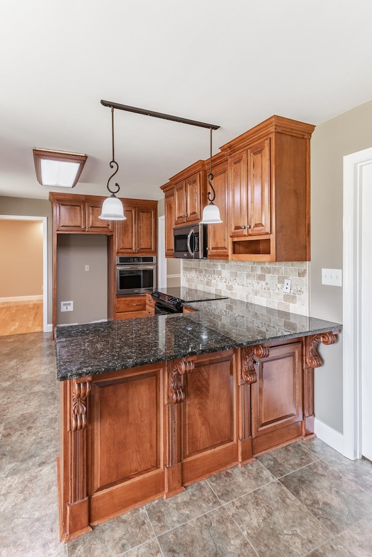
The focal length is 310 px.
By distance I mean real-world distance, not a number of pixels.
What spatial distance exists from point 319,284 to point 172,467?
1.63 m

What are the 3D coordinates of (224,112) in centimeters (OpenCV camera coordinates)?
(27, -115, 216)

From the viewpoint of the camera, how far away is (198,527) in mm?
1596

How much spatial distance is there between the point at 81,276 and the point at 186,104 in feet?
14.7

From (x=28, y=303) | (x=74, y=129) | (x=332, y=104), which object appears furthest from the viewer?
(x=28, y=303)

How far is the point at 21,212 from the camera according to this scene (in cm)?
548

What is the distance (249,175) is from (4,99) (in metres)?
1.79

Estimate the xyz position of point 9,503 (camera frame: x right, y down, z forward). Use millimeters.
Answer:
(-1038, 1323, 1793)

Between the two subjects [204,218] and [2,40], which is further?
[204,218]

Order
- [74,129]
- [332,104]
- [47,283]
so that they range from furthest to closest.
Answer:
[47,283] → [74,129] → [332,104]

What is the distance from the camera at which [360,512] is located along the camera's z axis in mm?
1665

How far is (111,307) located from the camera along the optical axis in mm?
5714

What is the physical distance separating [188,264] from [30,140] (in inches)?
99.5

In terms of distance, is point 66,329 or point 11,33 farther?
point 66,329

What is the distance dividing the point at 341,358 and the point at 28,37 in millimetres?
2607

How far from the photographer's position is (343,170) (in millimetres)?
2116

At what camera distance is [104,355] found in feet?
5.18

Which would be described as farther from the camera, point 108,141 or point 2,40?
point 108,141

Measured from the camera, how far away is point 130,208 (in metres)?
5.44

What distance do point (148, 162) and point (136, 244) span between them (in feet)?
7.46

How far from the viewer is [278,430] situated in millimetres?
2254

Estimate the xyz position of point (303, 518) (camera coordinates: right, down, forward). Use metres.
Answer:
(0.64, 1.30, 1.63)

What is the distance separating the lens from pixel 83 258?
5.89 metres
